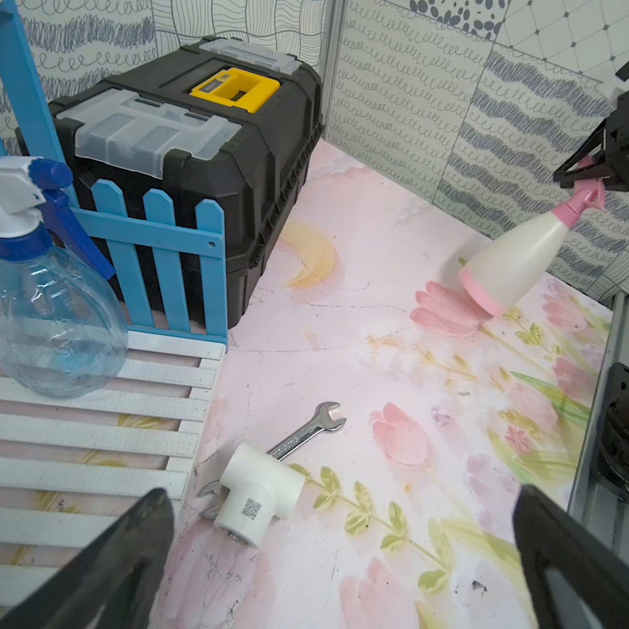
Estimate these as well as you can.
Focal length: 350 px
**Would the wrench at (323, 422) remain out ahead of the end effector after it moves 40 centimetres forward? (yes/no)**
No

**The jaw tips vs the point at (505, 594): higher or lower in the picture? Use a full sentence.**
The jaw tips are higher in the picture.

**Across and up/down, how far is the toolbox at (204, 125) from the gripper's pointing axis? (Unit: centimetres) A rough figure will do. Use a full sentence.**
To line the gripper up with the toolbox at (204, 125) in its own frame, it should move 13 centimetres to the left and 8 centimetres up.

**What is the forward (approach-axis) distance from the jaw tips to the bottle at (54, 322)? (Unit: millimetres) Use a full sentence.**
The approach depth from the fingertips to the bottle at (54, 322) is about 161 millimetres.

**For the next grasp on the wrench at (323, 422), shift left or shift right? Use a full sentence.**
Aligning the TCP with the wrench at (323, 422) requires a shift to the left.

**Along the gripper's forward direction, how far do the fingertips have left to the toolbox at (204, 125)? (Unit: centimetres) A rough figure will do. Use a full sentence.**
The gripper's remaining advance to be level with the toolbox at (204, 125) is 30 centimetres.

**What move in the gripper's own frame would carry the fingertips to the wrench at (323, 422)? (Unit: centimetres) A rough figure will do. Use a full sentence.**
The TCP reaches the wrench at (323, 422) after a tool-frame translation of 2 centimetres to the left, 17 centimetres down and 20 centimetres forward.

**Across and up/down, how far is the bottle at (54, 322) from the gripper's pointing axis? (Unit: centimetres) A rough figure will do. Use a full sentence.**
The in-plane displacement from the gripper axis to the bottle at (54, 322) amounts to 21 centimetres to the left and 4 centimetres down.

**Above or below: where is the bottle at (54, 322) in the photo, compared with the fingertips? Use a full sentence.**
In the photo, the bottle at (54, 322) is above the fingertips.

